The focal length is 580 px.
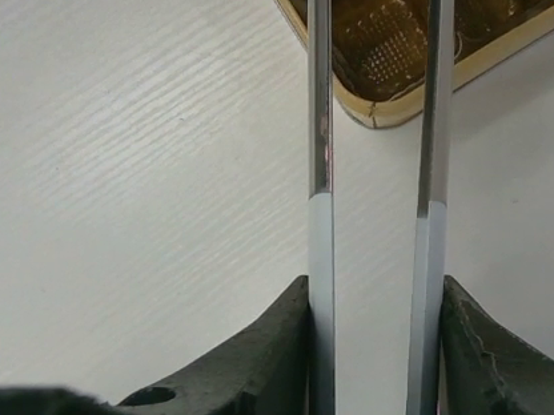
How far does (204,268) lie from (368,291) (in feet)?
0.25

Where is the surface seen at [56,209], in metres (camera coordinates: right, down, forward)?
(-0.097, 0.001, 0.282)

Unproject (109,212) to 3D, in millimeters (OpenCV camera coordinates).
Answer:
(-73, 2, 278)

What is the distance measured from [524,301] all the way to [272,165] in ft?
0.42

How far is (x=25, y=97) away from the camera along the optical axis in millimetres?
283

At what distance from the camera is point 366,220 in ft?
0.84

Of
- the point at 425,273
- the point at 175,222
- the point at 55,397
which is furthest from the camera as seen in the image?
the point at 175,222

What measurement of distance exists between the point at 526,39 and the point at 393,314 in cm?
12.9

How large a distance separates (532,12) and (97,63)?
188mm

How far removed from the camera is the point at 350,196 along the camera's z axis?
257 mm

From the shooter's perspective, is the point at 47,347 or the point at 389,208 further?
the point at 47,347

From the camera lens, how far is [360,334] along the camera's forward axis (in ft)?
0.84

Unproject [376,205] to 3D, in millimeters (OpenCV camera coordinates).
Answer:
(45, -1, 255)

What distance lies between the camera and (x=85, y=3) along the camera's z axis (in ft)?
0.91

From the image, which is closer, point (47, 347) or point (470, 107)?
point (470, 107)

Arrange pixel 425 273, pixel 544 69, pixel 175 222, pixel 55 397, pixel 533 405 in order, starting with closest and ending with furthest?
pixel 55 397 → pixel 533 405 → pixel 425 273 → pixel 544 69 → pixel 175 222

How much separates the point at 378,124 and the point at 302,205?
2.05 inches

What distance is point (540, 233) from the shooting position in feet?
0.79

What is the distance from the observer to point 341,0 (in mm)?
243

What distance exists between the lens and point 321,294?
4.81 inches

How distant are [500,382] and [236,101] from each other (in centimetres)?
21.0

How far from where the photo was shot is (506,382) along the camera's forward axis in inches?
2.91

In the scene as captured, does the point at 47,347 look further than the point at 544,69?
Yes
